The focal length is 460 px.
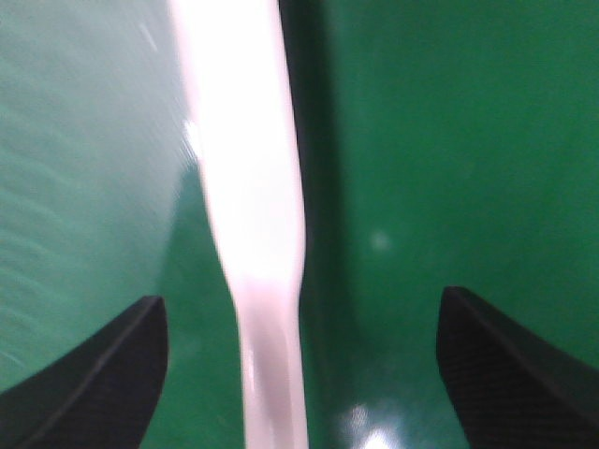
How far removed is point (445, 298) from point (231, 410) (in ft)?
0.58

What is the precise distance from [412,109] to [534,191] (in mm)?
73

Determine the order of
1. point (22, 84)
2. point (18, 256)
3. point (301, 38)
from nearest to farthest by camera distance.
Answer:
point (301, 38) → point (22, 84) → point (18, 256)

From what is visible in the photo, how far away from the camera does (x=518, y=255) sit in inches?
9.36

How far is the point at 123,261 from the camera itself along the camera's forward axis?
24.9 centimetres

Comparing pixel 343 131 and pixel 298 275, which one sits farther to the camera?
pixel 343 131

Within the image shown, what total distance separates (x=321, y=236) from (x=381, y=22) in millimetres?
103

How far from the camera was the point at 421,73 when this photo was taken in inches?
8.09

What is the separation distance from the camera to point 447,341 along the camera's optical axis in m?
0.12

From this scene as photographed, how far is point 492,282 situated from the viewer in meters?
0.24

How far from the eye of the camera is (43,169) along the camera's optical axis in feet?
0.80

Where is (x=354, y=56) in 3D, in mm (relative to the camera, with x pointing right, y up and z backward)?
(23, 65, -200)

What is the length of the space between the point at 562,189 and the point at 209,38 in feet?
0.57

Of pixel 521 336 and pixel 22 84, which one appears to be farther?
pixel 22 84

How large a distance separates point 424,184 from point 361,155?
3.4 cm

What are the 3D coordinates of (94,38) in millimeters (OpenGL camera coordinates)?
(-92, 76, -208)

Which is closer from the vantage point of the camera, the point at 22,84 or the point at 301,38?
the point at 301,38

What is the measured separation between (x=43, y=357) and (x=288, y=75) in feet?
0.67

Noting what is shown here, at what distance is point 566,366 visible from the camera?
87 millimetres

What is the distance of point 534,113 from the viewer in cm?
21.0

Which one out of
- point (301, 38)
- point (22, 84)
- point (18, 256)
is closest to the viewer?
point (301, 38)

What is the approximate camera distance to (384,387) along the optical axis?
9.93 inches

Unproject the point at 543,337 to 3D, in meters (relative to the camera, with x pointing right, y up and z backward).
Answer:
(0.127, -0.068, -0.244)
